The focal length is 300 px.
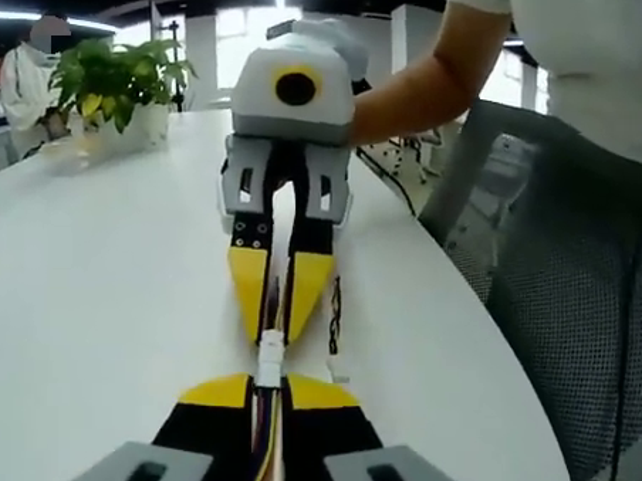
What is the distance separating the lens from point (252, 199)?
6.61 inches

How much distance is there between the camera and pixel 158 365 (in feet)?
0.48

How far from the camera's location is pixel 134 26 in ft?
11.48

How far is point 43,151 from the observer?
471mm

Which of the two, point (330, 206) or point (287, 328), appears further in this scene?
point (330, 206)

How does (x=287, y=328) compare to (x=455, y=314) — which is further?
(x=455, y=314)

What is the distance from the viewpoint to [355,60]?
0.565 feet

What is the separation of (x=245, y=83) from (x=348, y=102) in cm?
6.2

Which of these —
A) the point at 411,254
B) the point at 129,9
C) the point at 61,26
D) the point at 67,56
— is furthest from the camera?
the point at 129,9

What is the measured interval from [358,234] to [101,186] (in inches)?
17.05

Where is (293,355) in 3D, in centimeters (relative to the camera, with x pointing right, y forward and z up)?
(-1.5, 16.9, -6.8)

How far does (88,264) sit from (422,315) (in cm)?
29.3

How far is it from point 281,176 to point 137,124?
0.56 metres

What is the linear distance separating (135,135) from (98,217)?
369 millimetres

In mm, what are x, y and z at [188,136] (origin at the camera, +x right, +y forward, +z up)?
(-395, 808, 318)

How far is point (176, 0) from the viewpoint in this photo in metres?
3.33

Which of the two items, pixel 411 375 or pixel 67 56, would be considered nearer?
pixel 411 375

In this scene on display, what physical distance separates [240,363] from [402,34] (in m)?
5.21

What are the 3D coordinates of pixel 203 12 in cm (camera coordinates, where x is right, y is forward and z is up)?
(-183.8, 378.7, 399.3)

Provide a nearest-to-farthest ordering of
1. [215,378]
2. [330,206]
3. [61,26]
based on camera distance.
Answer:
1. [215,378]
2. [330,206]
3. [61,26]

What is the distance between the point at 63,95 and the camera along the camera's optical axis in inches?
17.50

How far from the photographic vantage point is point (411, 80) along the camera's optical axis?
0.30 metres

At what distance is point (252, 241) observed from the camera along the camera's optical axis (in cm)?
15.5
